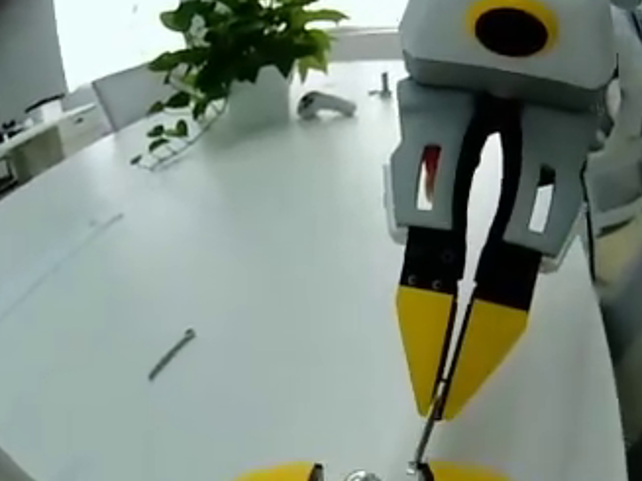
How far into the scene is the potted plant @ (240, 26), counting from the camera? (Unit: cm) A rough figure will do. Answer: ~74cm
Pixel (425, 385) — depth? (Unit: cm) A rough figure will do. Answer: ~14cm
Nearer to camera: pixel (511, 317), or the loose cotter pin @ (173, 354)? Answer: pixel (511, 317)
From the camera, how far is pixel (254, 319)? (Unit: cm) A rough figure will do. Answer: ~31cm
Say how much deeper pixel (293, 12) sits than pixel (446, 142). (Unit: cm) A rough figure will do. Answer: ~58cm
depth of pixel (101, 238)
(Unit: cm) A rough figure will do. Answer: ~49cm
